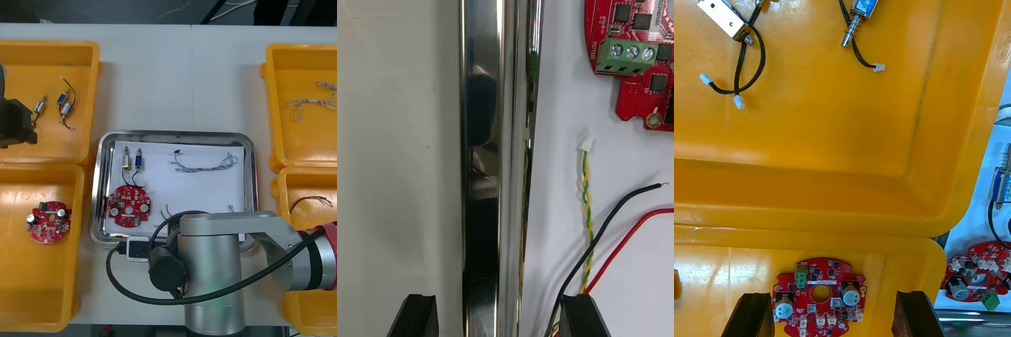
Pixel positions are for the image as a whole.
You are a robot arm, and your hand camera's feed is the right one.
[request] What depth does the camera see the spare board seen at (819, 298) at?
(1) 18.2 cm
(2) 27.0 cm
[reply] 2
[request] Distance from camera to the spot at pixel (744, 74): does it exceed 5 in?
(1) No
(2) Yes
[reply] 2
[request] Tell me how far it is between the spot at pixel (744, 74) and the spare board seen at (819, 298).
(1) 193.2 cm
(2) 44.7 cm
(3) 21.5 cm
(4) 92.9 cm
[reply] 3
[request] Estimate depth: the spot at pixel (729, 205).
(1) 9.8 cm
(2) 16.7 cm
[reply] 2
